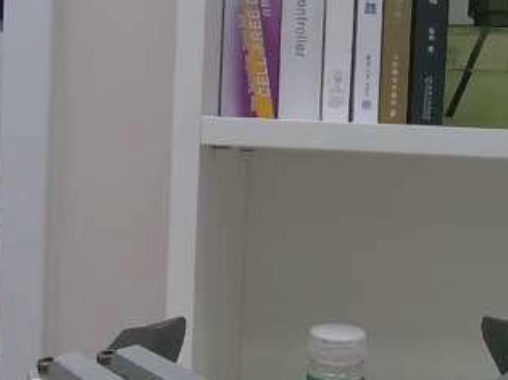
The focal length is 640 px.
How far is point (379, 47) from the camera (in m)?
0.446
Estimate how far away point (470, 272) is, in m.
0.636
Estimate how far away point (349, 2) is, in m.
0.446
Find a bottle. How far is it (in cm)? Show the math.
Pixel: (337, 345)
Edges: (308, 354), (366, 354)
Span in pixels = 366 − 308 = 58 px
True span ≈ 4.0 cm
Distance = focal length × true span ÷ span in pixels = 640 × 4.0 ÷ 58 = 44.1 cm
